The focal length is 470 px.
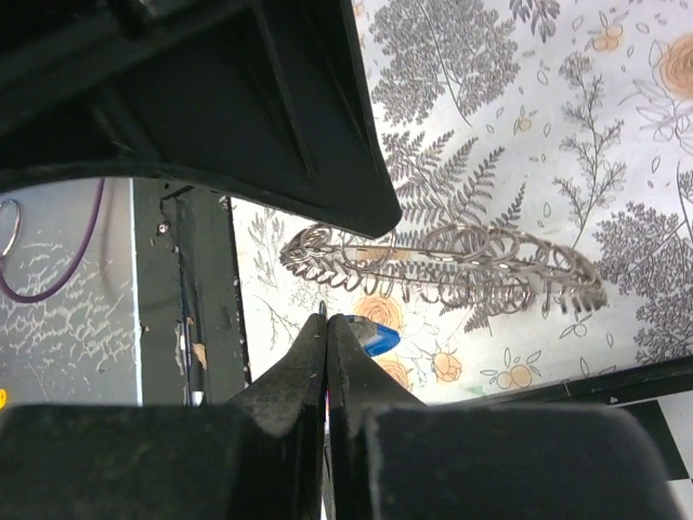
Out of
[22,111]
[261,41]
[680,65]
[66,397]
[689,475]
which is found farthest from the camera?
[66,397]

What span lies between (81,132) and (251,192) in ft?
0.13

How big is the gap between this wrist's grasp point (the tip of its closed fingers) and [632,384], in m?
0.17

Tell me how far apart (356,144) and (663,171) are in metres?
0.21

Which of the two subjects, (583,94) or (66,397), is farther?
(66,397)

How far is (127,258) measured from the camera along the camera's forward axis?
1.527ft

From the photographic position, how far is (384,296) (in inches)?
12.75

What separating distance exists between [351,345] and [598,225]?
216 mm

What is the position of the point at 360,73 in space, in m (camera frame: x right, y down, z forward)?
(0.004, -0.050, 0.126)

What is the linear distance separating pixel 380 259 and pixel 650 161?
0.17 meters

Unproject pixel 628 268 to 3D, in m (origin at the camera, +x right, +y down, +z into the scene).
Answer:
(0.154, 0.004, 0.259)

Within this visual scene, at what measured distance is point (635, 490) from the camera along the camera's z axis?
0.03m

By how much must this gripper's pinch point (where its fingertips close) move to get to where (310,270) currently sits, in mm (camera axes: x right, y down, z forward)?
(-22, -12, 203)

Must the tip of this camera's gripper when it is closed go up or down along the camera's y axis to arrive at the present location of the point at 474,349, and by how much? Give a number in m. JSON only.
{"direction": "down", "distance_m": 0.035}

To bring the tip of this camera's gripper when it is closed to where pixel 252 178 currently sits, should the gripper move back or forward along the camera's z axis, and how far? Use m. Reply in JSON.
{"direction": "back", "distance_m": 0.026}

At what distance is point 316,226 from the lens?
0.36 meters

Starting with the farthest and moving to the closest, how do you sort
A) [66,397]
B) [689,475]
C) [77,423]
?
[66,397], [689,475], [77,423]

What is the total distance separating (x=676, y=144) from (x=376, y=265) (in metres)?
0.19

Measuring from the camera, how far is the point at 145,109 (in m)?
0.10

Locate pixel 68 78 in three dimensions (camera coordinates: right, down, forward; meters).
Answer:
(-0.051, -0.034, 0.084)

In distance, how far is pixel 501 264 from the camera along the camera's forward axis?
291 millimetres

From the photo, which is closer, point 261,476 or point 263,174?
point 261,476

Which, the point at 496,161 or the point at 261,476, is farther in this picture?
the point at 496,161

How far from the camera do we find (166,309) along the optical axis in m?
0.42

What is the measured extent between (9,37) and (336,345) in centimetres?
8.8

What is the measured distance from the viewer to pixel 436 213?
0.32m

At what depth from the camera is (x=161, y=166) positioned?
0.333 feet
